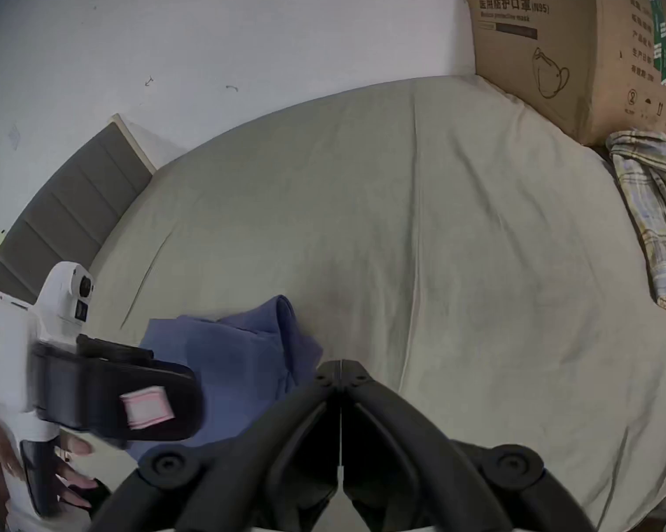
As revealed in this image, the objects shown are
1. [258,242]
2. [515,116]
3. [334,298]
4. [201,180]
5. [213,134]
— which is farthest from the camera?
[213,134]

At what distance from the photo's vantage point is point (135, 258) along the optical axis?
0.48 meters

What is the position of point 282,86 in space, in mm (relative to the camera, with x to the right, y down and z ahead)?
(-194, -671, 760)

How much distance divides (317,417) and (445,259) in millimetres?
227

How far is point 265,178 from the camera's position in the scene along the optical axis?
18.66 inches

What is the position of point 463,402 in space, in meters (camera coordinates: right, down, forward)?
(0.106, 0.113, 0.167)

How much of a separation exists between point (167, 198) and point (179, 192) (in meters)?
0.06

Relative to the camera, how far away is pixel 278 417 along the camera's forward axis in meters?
0.07

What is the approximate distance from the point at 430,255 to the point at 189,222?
18.63 inches

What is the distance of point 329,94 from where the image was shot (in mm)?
788

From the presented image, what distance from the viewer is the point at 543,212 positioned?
24.2cm

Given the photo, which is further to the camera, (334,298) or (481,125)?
(481,125)

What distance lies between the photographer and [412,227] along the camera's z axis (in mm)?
290

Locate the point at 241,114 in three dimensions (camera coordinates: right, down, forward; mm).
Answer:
(-377, -610, 847)

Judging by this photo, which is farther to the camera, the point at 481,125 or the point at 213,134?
the point at 213,134

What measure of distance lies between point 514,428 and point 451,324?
0.11 meters

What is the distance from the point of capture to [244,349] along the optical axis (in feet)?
0.73

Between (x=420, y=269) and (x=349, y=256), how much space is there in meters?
0.08

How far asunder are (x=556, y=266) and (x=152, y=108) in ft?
4.51

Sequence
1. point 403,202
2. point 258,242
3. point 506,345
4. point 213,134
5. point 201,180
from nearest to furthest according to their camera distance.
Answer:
point 506,345, point 403,202, point 258,242, point 201,180, point 213,134

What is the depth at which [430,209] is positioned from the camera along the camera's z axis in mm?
299

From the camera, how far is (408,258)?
0.873ft
